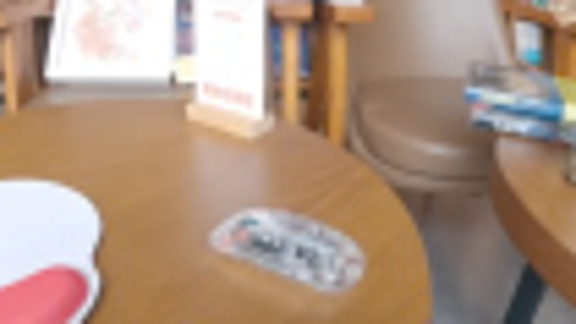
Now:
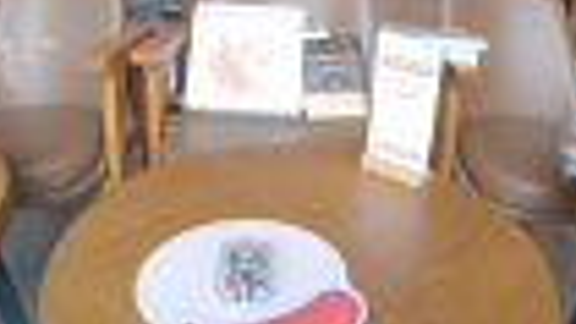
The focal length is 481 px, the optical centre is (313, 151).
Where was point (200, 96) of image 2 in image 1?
[64, 65]
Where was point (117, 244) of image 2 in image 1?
out of view
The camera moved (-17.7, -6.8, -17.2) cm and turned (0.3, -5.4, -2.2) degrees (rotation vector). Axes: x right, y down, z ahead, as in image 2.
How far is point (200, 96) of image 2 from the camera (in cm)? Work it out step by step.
Same point in image 1: (64, 65)
Lens distortion: too large to triangulate
Depth by eye ≈ 120.9 cm
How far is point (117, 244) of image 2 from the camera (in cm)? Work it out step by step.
Same point in image 1: out of view, so can't triangulate
Depth by eye ≈ 55.3 cm
